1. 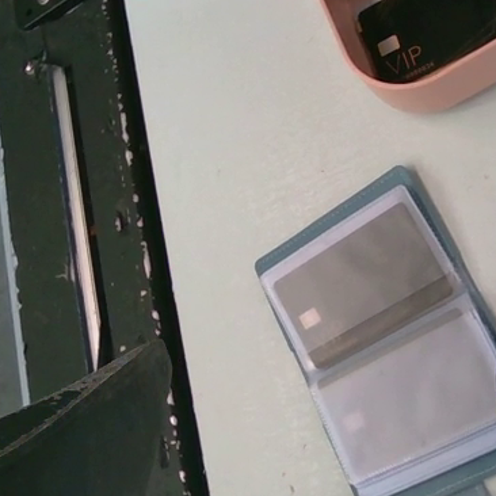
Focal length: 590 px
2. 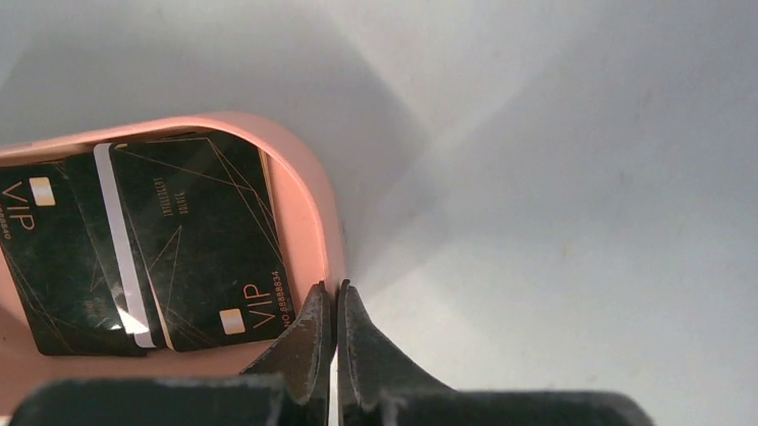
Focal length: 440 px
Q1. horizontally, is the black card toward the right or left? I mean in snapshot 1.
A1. Right

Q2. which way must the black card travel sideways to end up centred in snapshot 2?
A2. Right

